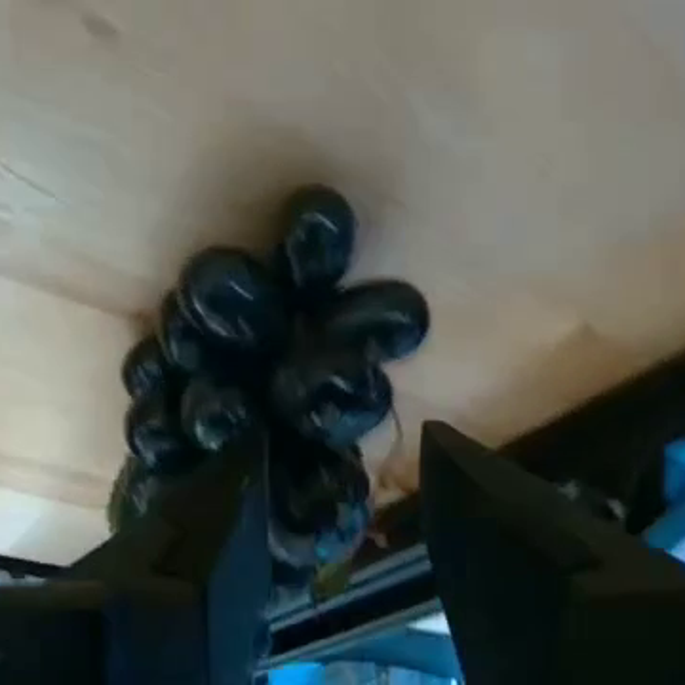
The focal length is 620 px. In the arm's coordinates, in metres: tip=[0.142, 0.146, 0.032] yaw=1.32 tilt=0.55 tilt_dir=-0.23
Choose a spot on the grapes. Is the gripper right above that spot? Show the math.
Grapes: at (265, 398)
Going straight down, the gripper lands at: (340, 432)
Error right in the image ≈ -0.014 m
Error up in the image ≈ -0.002 m
Image right, in the arm's axes = (cos(yaw), sin(yaw)) = (cos(1.32), sin(1.32)) = (0.248, 0.969)
Image up, in the arm's axes = (-sin(yaw), cos(yaw)) = (-0.969, 0.248)
Move = error right * image right + error up * image up = -0.014 * (0.248, 0.969) + (-0.002) * (-0.969, 0.248) = (-0.002, -0.014) m
Target = tip + move = (0.142, 0.146) + (-0.002, -0.014) = (0.140, 0.132) m
Length of the move = sqrt((-0.002)^2 + (-0.014)^2) = 0.014 m
Lined up (within 0.02 m)? 0.014 < 0.02, so yes
